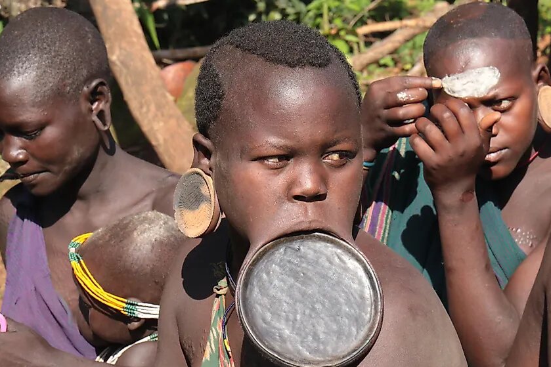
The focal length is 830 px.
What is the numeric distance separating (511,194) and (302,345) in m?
1.51

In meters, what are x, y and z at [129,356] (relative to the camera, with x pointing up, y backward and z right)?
(-0.54, -2.63, -0.46)

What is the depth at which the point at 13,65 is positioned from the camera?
8.88 feet

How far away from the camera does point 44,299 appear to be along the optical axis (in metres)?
2.89

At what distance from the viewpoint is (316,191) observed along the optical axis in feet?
5.09

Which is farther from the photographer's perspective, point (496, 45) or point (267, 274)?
point (496, 45)

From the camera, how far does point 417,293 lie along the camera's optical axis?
1.59 metres

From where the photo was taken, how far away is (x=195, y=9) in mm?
8036

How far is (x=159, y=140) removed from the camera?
4.58m

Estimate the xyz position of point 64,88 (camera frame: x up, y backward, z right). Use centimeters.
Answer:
(31, -275, -70)

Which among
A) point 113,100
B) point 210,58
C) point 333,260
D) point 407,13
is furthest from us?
point 407,13

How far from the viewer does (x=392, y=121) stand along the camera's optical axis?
2.48m

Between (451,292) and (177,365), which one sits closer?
(177,365)

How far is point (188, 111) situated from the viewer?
6.65 metres

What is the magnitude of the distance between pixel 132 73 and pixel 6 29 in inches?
70.0

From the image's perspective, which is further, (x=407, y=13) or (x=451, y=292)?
(x=407, y=13)

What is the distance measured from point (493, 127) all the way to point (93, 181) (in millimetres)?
1378

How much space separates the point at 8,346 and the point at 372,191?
124 cm

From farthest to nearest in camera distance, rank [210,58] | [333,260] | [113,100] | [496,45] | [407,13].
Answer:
[407,13]
[113,100]
[496,45]
[210,58]
[333,260]

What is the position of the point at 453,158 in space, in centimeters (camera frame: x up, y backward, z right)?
(7, -229, 49)

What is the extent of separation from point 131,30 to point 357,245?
11.2ft

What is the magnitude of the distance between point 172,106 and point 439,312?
3289mm

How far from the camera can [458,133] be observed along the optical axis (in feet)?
7.46
